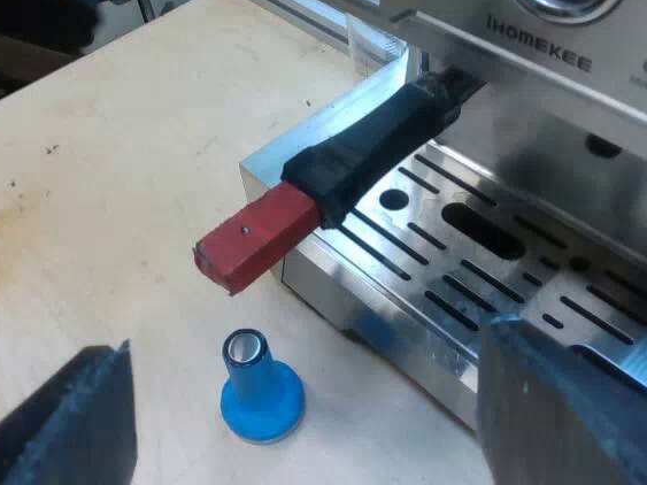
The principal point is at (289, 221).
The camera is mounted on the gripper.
(1) Suppose the camera sits at the origin with axes x right, y down, z forward. Where, in cm, is the blue tamper?
Solution: [-1.8, 9.4, 39.1]
